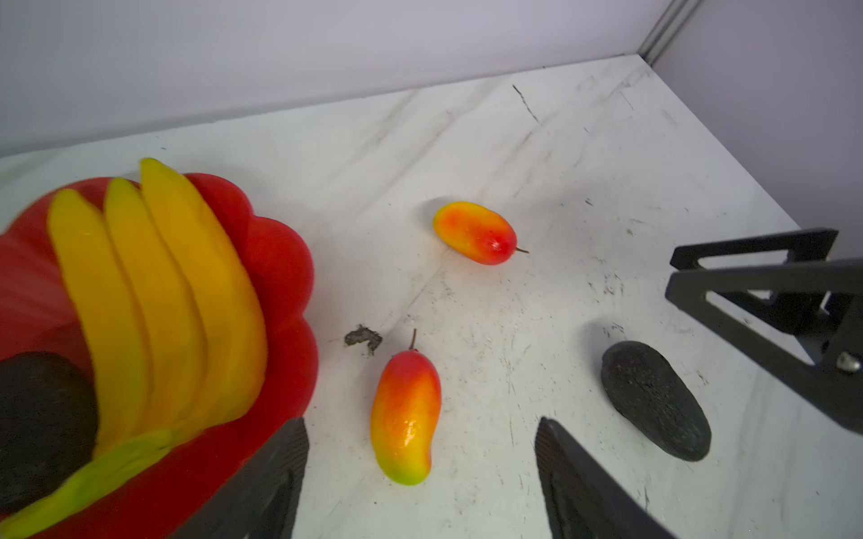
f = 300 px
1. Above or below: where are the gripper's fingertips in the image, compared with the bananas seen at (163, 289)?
below
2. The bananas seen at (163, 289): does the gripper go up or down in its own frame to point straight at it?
down
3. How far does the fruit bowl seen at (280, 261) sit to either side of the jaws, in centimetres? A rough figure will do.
left: 11
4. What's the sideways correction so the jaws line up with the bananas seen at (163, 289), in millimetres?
left: 185
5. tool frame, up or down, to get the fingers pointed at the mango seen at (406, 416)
down
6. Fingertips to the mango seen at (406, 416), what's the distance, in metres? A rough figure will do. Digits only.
0.12
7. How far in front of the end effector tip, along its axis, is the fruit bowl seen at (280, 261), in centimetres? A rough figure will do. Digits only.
16
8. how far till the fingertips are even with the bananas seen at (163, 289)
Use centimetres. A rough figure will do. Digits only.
13
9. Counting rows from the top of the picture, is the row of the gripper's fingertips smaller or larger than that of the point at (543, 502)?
smaller
